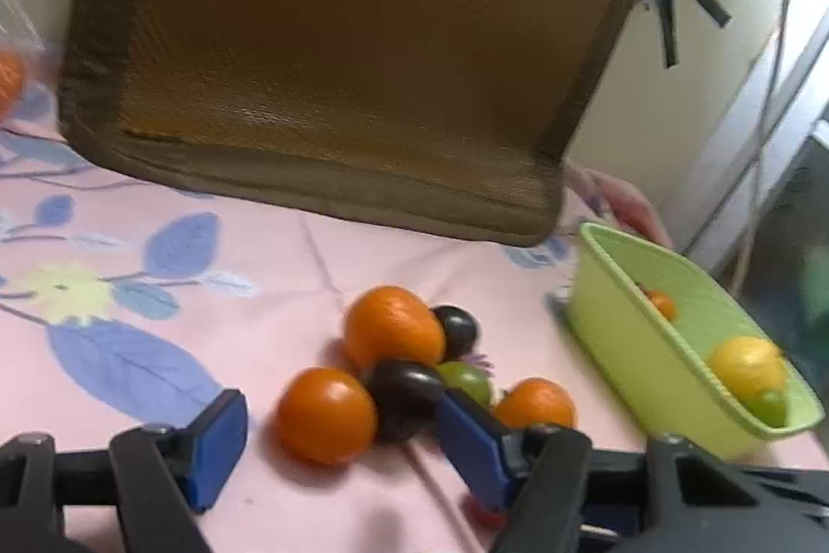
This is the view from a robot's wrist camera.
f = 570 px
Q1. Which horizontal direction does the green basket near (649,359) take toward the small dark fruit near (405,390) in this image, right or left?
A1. Left

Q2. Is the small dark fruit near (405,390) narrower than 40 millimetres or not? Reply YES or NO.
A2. YES

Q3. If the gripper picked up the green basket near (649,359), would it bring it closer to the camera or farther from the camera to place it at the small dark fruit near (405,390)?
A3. Closer

